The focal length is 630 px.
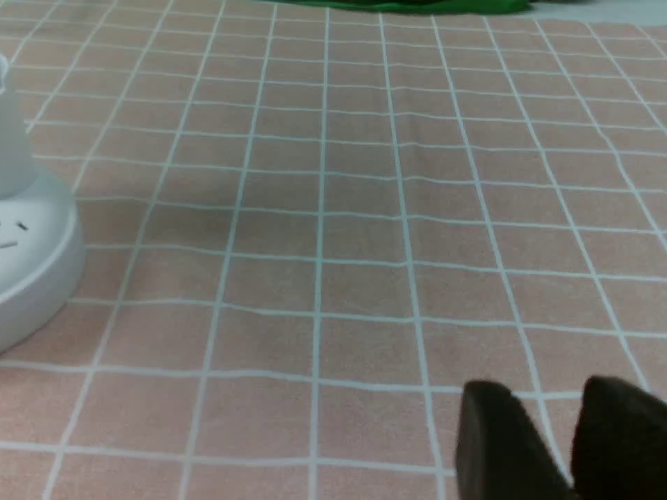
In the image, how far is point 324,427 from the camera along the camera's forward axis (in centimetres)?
24.9

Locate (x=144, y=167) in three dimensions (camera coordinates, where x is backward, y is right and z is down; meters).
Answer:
(-0.380, -0.115, -0.051)

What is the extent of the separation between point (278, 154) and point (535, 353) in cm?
20.0

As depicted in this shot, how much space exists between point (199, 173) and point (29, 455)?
19.8 cm

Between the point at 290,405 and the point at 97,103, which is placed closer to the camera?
the point at 290,405

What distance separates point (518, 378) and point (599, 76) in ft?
1.115

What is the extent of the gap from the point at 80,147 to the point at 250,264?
15.4 centimetres

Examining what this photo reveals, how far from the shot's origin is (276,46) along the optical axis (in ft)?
1.708

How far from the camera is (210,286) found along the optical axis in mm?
304

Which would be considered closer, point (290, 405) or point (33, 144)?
point (290, 405)

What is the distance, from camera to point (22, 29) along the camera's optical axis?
511 mm

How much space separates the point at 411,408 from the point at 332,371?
3.7 cm

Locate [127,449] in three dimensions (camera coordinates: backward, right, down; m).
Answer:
(-0.233, -0.077, 0.075)

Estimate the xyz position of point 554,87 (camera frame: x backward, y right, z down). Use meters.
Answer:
(-0.500, 0.170, -0.126)

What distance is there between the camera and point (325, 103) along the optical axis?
455 millimetres

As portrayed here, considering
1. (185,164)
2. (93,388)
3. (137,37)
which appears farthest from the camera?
(137,37)

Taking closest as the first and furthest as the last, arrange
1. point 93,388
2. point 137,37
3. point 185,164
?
point 93,388 < point 185,164 < point 137,37

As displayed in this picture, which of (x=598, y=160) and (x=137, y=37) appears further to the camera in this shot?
(x=137, y=37)

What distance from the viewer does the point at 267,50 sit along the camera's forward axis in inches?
20.19

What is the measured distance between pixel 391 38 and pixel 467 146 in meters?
0.170

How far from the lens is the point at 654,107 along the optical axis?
0.489 metres

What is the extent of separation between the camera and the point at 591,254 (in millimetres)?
353

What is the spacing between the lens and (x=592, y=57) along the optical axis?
0.548 m
